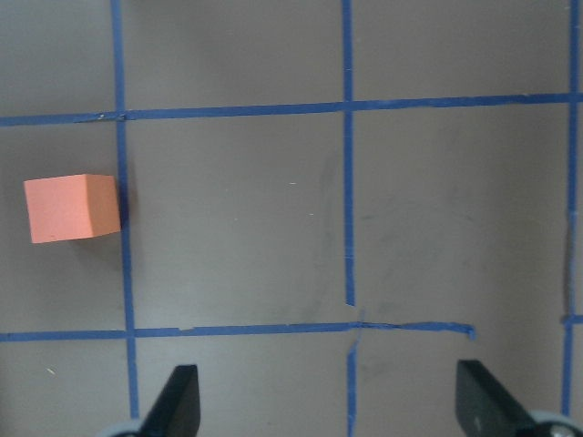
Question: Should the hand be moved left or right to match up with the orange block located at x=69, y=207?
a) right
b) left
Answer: b)

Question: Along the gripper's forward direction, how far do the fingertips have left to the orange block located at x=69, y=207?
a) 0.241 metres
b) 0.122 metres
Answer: a)

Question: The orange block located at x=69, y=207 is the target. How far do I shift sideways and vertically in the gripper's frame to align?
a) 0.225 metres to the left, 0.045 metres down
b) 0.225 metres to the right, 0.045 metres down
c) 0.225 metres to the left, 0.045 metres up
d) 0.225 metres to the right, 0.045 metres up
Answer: c)

